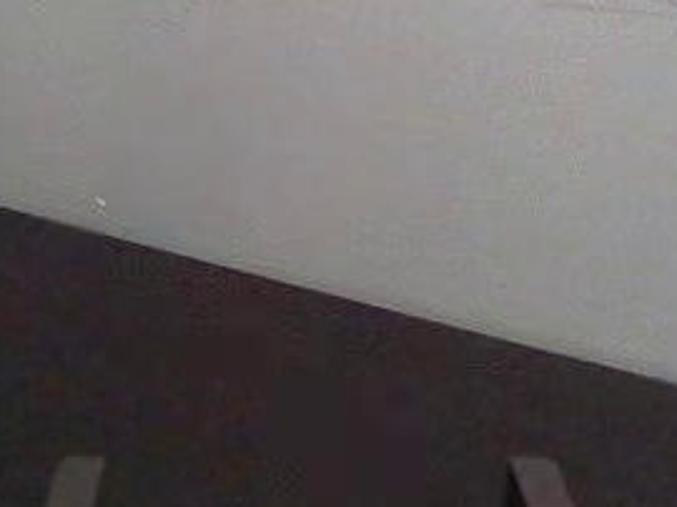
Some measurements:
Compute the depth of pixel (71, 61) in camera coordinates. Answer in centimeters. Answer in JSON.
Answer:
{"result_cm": 41.6}
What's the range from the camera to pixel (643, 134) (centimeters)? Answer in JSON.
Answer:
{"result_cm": 36.6}
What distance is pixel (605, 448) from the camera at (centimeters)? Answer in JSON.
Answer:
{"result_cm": 36.5}
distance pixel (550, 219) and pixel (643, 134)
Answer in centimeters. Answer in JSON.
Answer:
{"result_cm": 4.9}
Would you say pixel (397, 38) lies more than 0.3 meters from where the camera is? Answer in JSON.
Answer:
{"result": true}
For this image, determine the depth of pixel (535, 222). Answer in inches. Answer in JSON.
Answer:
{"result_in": 15.6}
